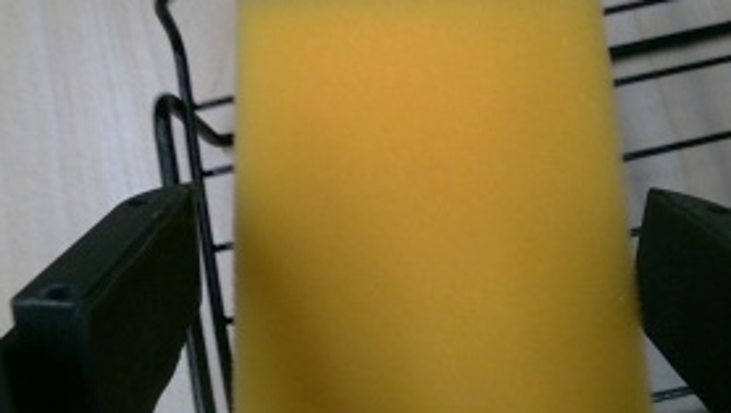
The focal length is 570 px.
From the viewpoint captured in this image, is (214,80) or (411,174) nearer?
(411,174)

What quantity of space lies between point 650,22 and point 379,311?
5.27 inches

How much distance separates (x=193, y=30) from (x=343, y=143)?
10.4cm

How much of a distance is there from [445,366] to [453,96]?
4.8cm

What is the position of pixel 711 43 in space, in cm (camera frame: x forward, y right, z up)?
(17.1, 10.5, 5.0)

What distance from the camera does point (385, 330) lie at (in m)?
0.102

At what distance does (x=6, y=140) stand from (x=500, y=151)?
15.9 centimetres

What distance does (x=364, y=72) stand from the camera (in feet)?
0.330

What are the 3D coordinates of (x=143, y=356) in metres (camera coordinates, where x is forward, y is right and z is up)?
(0.073, -0.028, -0.019)

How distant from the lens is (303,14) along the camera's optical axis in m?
0.098

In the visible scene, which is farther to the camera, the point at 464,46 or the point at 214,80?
the point at 214,80

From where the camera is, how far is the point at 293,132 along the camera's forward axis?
0.104 metres

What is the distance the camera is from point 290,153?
104 mm

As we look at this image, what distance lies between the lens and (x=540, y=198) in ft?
0.328

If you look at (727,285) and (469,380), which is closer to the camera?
(727,285)

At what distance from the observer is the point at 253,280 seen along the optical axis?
9.6cm

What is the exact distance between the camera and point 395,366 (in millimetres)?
101

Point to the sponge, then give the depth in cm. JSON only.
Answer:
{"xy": [435, 240], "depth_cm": 10.2}
